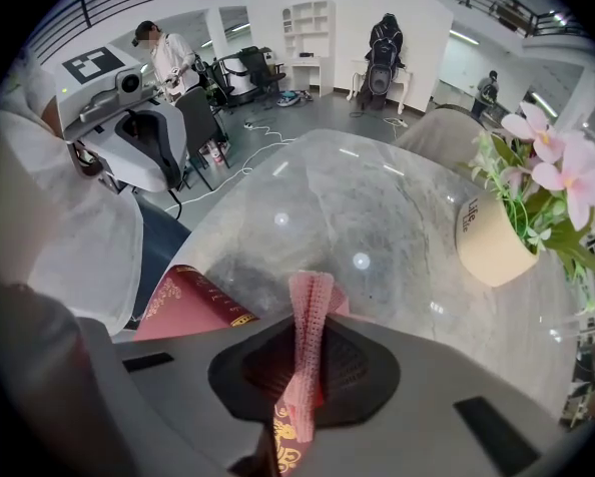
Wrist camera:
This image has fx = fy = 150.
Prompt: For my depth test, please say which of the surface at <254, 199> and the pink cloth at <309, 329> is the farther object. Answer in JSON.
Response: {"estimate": "surface at <254, 199>"}

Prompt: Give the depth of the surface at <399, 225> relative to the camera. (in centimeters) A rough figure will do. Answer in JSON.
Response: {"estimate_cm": 16}

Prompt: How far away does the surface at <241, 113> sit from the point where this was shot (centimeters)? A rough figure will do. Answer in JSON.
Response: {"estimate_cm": 220}

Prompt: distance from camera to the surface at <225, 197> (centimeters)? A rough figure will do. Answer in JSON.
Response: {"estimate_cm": 21}

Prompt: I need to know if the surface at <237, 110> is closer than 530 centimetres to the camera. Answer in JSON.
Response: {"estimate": true}

